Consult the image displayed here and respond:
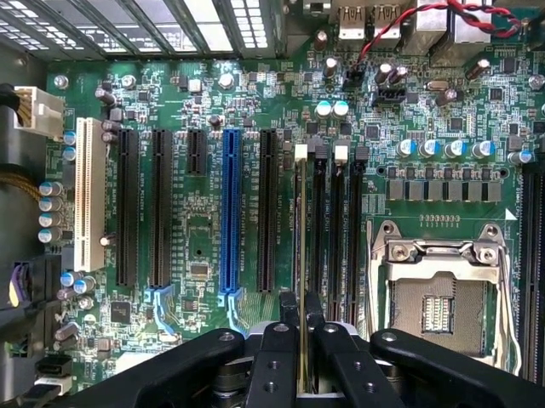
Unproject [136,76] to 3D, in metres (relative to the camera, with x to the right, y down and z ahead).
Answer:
(-0.080, -0.077, 0.196)

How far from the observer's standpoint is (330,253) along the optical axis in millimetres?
185

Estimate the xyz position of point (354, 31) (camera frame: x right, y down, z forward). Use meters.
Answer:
(0.043, -0.091, 0.171)

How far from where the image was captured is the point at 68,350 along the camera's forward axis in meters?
0.200

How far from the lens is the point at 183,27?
0.160 meters

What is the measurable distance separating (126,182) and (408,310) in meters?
0.172

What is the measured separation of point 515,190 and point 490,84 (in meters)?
0.060

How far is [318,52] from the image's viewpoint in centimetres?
18.9

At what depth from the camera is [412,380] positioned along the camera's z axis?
3.77 inches

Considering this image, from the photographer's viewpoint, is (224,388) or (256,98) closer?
(224,388)

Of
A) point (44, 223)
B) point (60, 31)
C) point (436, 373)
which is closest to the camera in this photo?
point (436, 373)

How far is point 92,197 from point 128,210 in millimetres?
20

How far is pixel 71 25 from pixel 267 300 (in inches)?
6.82

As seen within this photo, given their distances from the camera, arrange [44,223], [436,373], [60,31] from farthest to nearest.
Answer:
[44,223] → [60,31] → [436,373]

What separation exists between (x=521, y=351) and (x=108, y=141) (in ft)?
0.836

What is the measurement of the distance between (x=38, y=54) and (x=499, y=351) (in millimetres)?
307

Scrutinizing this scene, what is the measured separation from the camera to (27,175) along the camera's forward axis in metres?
0.190

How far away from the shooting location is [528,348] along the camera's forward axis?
179 millimetres

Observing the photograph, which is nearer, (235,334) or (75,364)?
(235,334)

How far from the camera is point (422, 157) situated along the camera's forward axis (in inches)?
7.27

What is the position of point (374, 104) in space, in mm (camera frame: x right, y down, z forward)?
(57, -58, 187)

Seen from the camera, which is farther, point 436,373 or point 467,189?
point 467,189

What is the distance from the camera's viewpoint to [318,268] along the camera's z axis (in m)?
0.186
